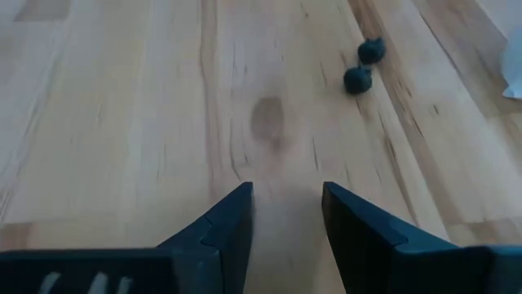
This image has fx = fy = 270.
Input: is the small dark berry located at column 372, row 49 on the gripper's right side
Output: yep
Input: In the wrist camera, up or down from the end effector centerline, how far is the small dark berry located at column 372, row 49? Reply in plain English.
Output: According to the wrist camera, the small dark berry located at column 372, row 49 sits relative to the claw's center line at 0.056 m up.
